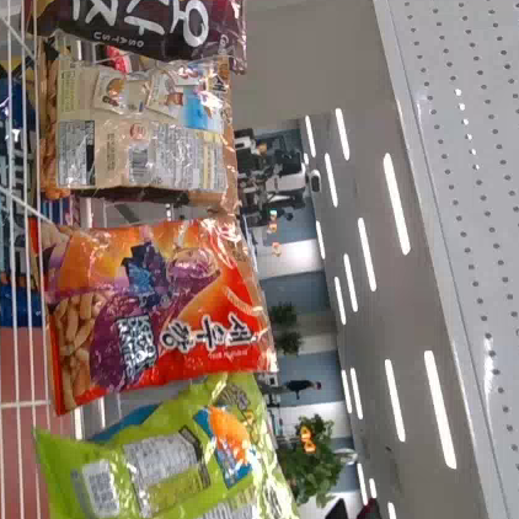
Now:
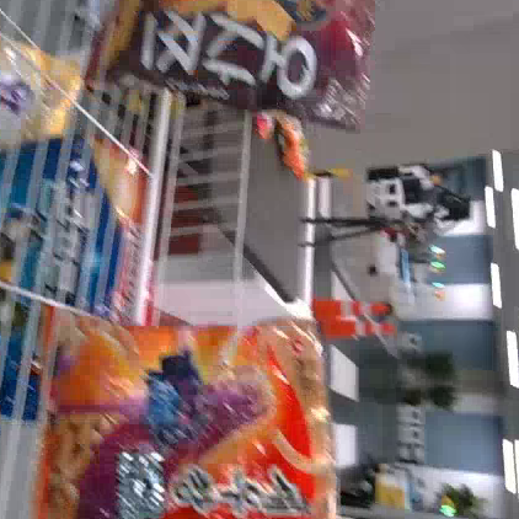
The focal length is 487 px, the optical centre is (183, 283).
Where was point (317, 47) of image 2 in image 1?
[207, 6]
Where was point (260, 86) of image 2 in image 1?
[168, 37]
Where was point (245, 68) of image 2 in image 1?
[156, 22]
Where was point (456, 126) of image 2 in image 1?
[282, 94]
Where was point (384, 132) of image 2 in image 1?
hidden
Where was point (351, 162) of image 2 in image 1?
hidden
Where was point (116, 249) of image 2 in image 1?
hidden
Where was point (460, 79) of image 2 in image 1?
[281, 53]
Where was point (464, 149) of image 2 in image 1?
[289, 115]
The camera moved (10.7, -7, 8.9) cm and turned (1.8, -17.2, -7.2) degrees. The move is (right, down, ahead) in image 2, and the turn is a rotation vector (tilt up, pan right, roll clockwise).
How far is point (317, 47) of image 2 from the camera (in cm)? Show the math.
In image 1: (207, 6)
Lens distortion: small
With the camera's turn undone = (207, 6) rotated by (-1.8, 17.2, 7.2) degrees = (395, 21)
Shift in x = 395 - 317 = 78 px
Pixels from centre = 395 - 183 = 212 px
Depth = (focal length * move right - pixels from centre * move ahead) / shift = (487 * 10.7 - 212 * 8.9) / 78 = (5210.9 - 1886.8) / 78 = 3324.1 / 78 = 42.6 cm
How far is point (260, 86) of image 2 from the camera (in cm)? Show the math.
In image 1: (168, 37)
Lens distortion: small
With the camera's turn undone = (168, 37) rotated by (-1.8, 17.2, 7.2) degrees = (348, 55)
Shift in x = 348 - 260 = 88 px
Pixels from centre = 348 - 183 = 165 px
Depth = (focal length * move right - pixels from centre * move ahead) / shift = (487 * 10.7 - 165 * 8.9) / 88 = (5210.9 - 1468.5) / 88 = 3742.4 / 88 = 42.5 cm
